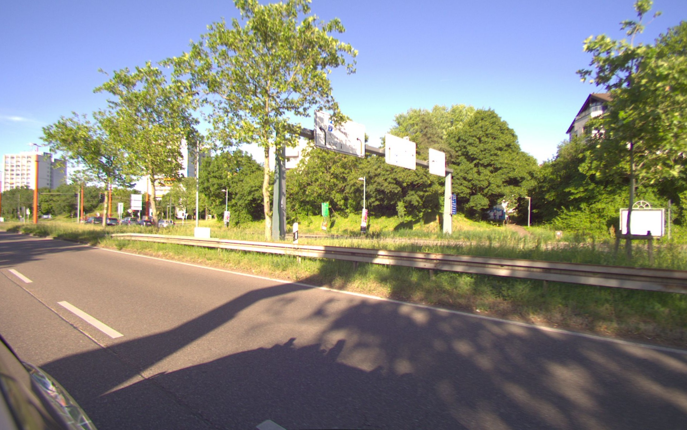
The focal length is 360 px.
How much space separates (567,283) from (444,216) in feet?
119

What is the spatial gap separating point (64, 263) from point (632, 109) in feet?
53.3

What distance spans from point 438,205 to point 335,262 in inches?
1316

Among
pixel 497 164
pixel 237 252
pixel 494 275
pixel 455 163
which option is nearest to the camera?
pixel 494 275

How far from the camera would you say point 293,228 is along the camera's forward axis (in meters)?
9.74

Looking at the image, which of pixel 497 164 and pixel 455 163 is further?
pixel 455 163

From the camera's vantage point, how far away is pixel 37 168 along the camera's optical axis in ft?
186

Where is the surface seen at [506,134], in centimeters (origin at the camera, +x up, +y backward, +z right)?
(852, -3971, 1872)

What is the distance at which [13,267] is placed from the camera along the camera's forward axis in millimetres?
10954

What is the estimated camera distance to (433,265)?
700cm

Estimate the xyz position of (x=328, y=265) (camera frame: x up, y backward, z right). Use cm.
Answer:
(-127, -909, -25)

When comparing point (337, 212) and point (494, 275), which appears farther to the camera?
point (337, 212)

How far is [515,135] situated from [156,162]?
1476 inches

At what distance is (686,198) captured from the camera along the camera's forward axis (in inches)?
1005

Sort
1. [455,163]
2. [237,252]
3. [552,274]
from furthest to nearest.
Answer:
[455,163] → [237,252] → [552,274]

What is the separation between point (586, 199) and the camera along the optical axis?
31063 mm

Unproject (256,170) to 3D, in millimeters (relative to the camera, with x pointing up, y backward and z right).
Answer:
(7151, -60117, -13735)

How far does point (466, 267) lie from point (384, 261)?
1.78 metres

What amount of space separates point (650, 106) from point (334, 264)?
761cm

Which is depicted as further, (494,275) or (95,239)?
(95,239)

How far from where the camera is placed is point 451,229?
32.6 metres

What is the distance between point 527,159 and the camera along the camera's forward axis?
1631 inches

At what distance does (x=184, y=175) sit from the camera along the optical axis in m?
24.0
